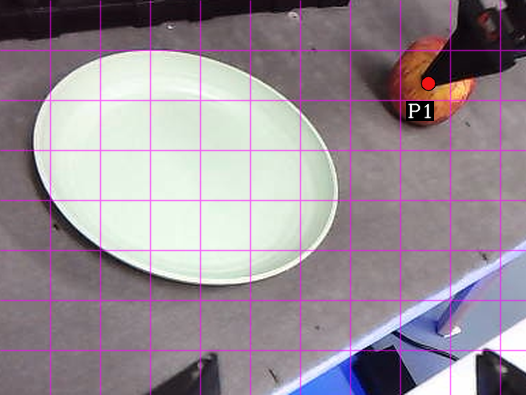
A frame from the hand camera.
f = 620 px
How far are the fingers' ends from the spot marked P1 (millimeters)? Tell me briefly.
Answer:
Straight-line range from the fingertips to the spot marked P1: 436 mm.
